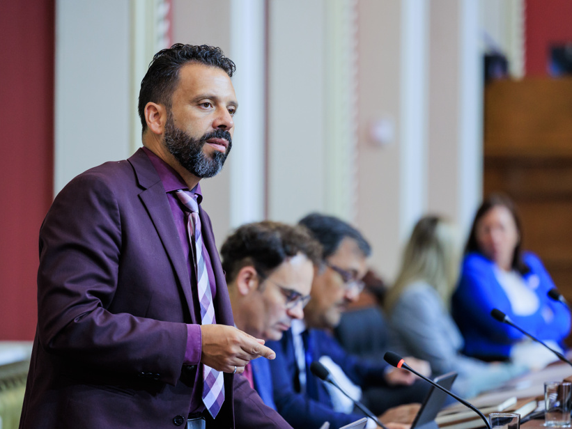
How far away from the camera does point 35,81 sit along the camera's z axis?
184 inches

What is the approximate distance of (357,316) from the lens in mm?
7651

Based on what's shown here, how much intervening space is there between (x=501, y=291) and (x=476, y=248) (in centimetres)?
44

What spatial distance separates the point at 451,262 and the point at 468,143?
15.8 ft

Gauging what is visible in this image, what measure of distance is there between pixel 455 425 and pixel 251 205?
3.52m

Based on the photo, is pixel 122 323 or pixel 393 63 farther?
pixel 393 63

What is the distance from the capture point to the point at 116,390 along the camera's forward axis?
8.86 ft

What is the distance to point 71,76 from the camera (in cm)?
488

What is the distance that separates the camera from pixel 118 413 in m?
2.68

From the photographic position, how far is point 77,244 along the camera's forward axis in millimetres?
2537

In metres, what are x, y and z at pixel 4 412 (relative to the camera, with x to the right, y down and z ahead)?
(-0.71, 0.50, 3.90)

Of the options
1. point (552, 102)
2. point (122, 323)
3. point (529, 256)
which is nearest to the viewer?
point (122, 323)

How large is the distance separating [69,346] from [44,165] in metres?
2.35

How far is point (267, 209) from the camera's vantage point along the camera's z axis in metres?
8.38

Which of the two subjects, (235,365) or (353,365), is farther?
(353,365)

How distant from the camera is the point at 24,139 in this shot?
15.1ft

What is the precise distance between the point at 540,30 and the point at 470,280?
29.5 feet

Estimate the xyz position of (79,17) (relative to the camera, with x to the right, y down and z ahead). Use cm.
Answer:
(-66, -64, 494)

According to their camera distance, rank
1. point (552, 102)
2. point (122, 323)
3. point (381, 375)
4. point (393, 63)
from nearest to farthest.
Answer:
point (122, 323) < point (381, 375) < point (393, 63) < point (552, 102)

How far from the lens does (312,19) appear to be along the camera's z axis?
8.95 metres

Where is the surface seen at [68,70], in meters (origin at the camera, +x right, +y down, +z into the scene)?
(-0.69, -0.46, 4.87)

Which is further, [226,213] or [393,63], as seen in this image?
[393,63]

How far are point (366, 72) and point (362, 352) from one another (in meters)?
3.65
